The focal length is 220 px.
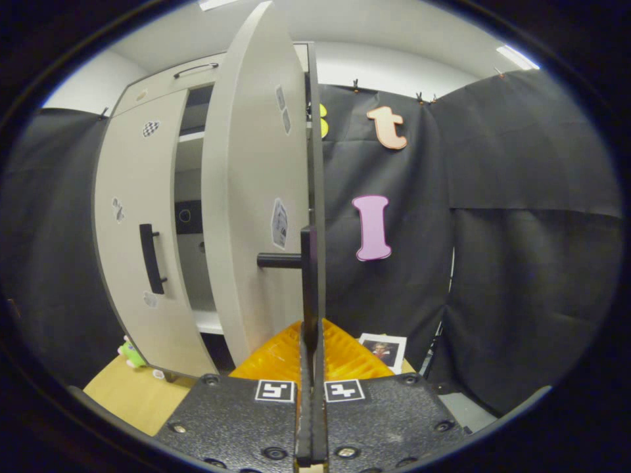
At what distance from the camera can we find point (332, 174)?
35.84 inches

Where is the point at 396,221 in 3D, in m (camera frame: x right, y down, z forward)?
(0.383, -0.084, 0.941)

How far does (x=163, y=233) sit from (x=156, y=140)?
221mm

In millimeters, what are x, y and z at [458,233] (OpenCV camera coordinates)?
(736, -22, 908)

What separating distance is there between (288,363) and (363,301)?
0.976 metres

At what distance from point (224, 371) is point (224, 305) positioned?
612mm

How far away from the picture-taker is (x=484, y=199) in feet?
2.341

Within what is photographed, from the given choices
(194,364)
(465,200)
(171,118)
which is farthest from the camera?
(465,200)

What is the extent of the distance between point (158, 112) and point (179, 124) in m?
0.091

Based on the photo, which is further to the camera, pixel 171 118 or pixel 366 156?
pixel 366 156

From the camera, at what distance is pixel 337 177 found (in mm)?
912

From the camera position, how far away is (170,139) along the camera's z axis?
11.70 inches

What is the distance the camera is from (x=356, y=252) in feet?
3.103

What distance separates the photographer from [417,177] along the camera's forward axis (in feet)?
3.094

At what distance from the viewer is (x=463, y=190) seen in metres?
0.835

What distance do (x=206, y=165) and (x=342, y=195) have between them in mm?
853

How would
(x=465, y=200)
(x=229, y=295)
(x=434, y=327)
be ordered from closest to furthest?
(x=229, y=295)
(x=465, y=200)
(x=434, y=327)

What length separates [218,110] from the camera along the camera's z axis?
0.309ft

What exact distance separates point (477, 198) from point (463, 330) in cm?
77.2

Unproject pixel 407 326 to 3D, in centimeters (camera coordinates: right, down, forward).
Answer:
(52.8, 57.4, 102.2)

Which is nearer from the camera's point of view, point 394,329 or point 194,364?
point 194,364

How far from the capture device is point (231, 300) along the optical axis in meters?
0.106
